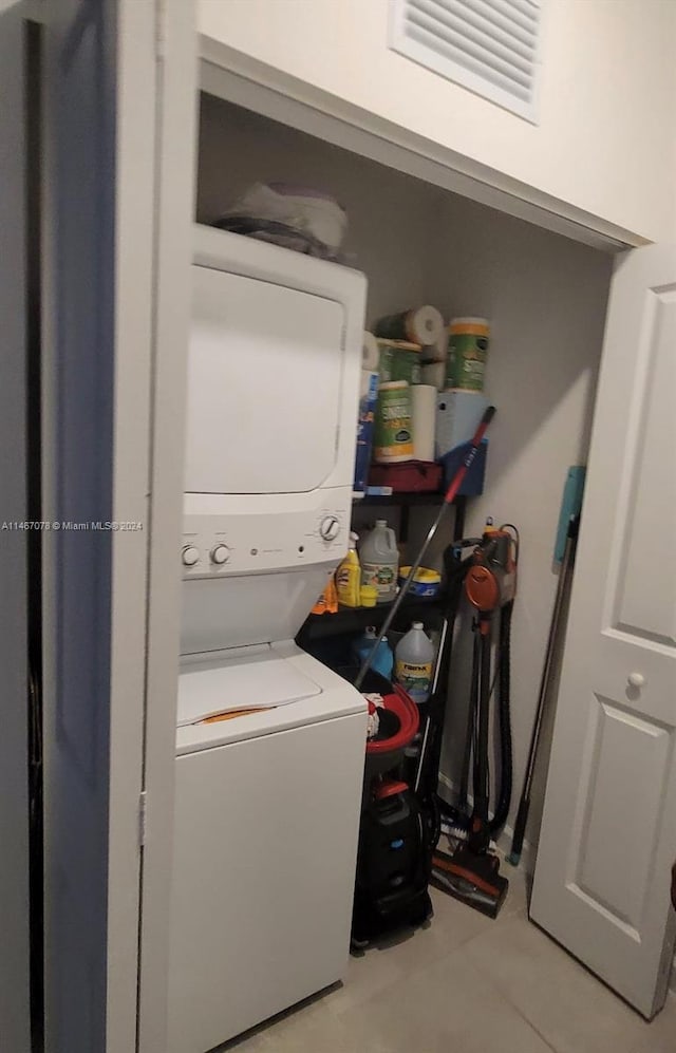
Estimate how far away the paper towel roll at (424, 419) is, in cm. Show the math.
Edge pixels: (424, 384), (424, 462)
Real size: about 25.1 cm
Size in pixels = 462 - 384 = 78 px
Focal length: about 630 px
Depth = focal length * real size / size in pixels = 630 * 25.1 / 78 = 202.7 cm
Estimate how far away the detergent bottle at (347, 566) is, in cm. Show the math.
Edge pixels: (350, 532), (348, 608)
Real size: about 23.0 cm
Size in pixels = sqrt((350 - 348)^2 + (608 - 532)^2) = 76 px
Depth = focal length * real size / size in pixels = 630 * 23.0 / 76 = 190.7 cm
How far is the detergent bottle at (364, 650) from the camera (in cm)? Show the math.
Edge pixels: (367, 627), (389, 681)
Real size: about 19.5 cm
Size in pixels = sqrt((389 - 367)^2 + (681 - 627)^2) = 58 px
Depth = focal length * real size / size in pixels = 630 * 19.5 / 58 = 211.8 cm
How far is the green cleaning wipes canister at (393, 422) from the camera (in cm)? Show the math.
Edge pixels: (393, 382), (393, 463)
Real size: about 25.4 cm
Size in pixels = 463 - 382 = 81 px
Depth = focal length * real size / size in pixels = 630 * 25.4 / 81 = 197.6 cm
